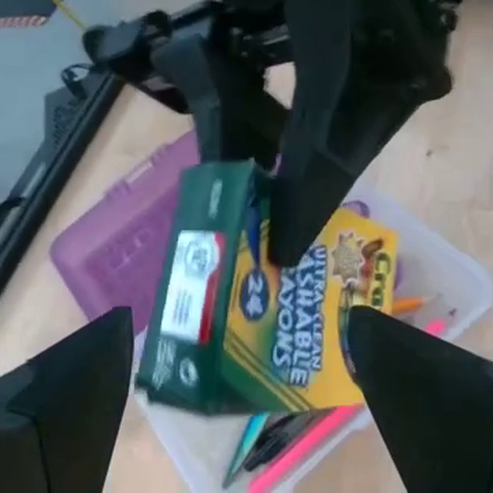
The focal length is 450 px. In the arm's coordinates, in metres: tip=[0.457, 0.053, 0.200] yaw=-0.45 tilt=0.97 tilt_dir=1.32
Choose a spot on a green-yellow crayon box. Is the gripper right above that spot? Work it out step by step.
Green-yellow crayon box: at (244, 354)
Where the gripper would land: (260, 357)
Offset right in the picture ≈ -0.004 m
Offset up in the picture ≈ 0.000 m
Picture right, in the arm's axes = (cos(yaw), sin(yaw)) = (cos(-0.45), sin(-0.45)) = (0.900, -0.435)
Picture up, in the arm's axes = (-sin(yaw), cos(yaw)) = (0.435, 0.900)
Move = offset right · picture right + offset up · picture up = -0.004 · (0.900, -0.435) + 0.000 · (0.435, 0.900) = (-0.004, 0.002) m
Goal = tip + move = (0.457, 0.053) + (-0.004, 0.002) = (0.453, 0.055) m
Length of the move = √((-0.004)² + 0.002²) = 0.004 m
Lined up (within 0.02 m)? 0.004 < 0.02, so yes
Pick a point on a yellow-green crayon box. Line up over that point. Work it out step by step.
Yellow-green crayon box: at (284, 362)
Where the gripper would land: (260, 357)
Offset right in the picture ≈ 0.005 m
Offset up in the picture ≈ 0.003 m
Picture right, in the arm's axes = (cos(yaw), sin(yaw)) = (cos(-0.45), sin(-0.45)) = (0.900, -0.435)
Picture up, in the arm's axes = (-sin(yaw), cos(yaw)) = (0.435, 0.900)
Move = offset right · picture right + offset up · picture up = 0.005 · (0.900, -0.435) + 0.003 · (0.435, 0.900) = (0.006, 0.001) m
Goal = tip + move = (0.457, 0.053) + (0.006, 0.001) = (0.463, 0.054) m
Length of the move = √(0.006² + 0.001²) = 0.006 m
Lined up to begin with (within 0.02 m)? 0.006 < 0.02, so yes
